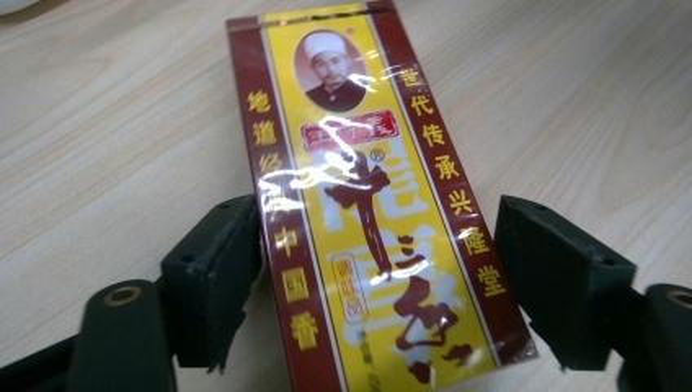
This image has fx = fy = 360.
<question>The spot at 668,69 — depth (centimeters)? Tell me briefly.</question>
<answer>The camera is separated from the spot at 668,69 by 15 cm.</answer>
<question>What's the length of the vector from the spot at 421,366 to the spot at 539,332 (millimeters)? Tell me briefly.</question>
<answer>Straight-line distance, the spot at 421,366 to the spot at 539,332: 26 mm.</answer>
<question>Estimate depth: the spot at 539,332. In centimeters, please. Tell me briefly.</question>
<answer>The camera sees the spot at 539,332 at a depth of 8 cm.</answer>
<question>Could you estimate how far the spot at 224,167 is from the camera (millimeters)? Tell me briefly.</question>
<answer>The camera is separated from the spot at 224,167 by 122 mm.</answer>
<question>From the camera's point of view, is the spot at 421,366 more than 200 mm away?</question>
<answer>no</answer>
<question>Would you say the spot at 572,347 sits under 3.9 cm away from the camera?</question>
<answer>no</answer>
